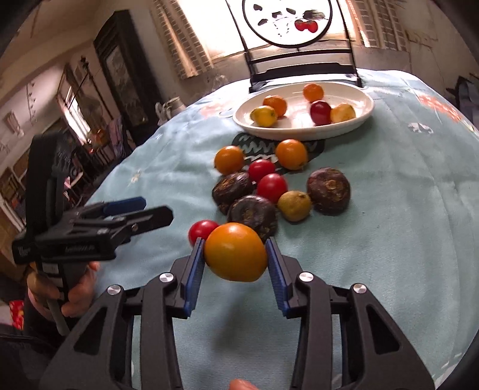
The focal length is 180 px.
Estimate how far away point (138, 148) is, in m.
0.460
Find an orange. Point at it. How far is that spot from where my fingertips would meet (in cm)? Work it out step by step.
Where the fingertips would meet: at (238, 246), depth ≈ 12.9 cm
Orange: at (235, 251), depth ≈ 10.1 cm
Forward = object depth - fingertip depth = 10.1 - 12.9 = -2.8 cm
Right of the fingertips ≈ -0.2 cm
Down from the fingertips ≈ -0.5 cm
Straight-line distance = sqrt(forward^2 + right^2 + down^2) = sqrt((-2.8)^2 + (-0.2)^2 + (-0.5)^2) = 2.9 cm
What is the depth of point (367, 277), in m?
0.095
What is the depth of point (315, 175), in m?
0.154
